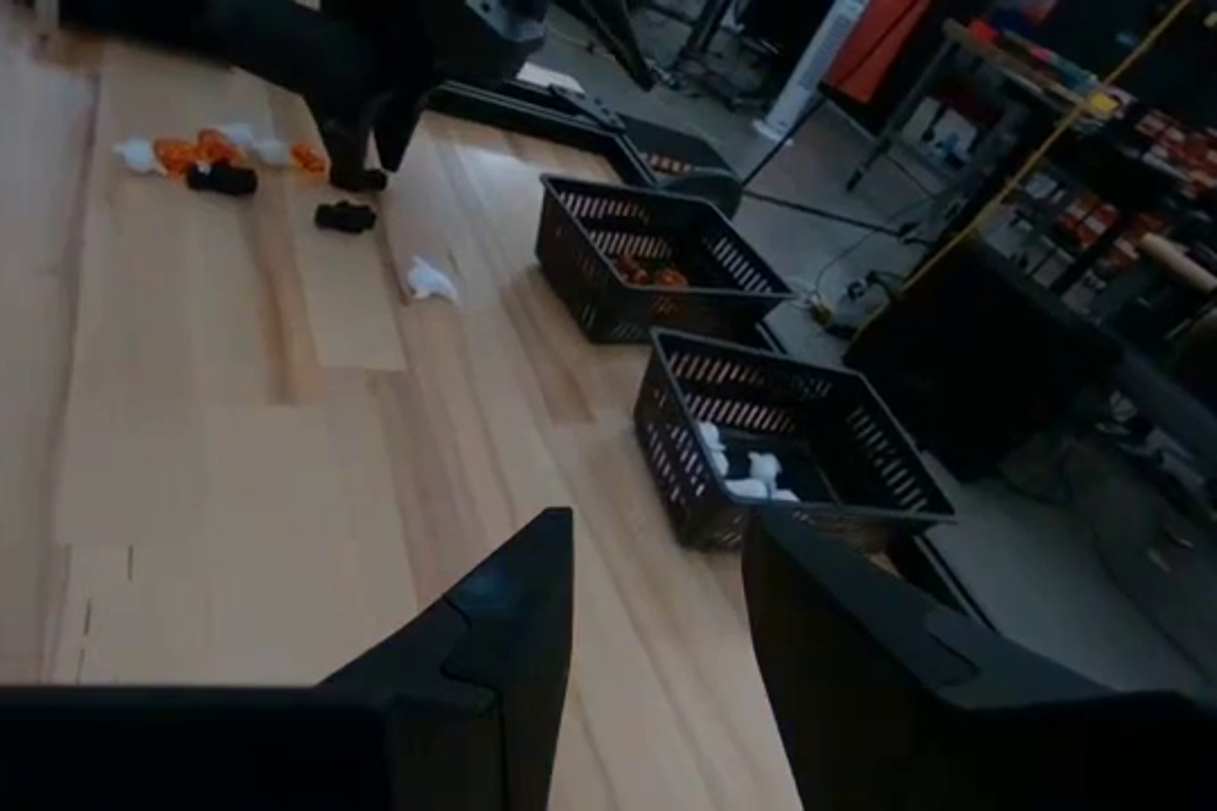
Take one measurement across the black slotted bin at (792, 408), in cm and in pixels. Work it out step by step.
True size ~ 16.7 cm
Opposite edges: (637, 429), (945, 498)
Size in the image = sqrt((945 - 637)**2 + (498 - 429)**2) = 316 px
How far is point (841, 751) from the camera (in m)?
0.073
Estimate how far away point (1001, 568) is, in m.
2.060
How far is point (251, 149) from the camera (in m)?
0.418
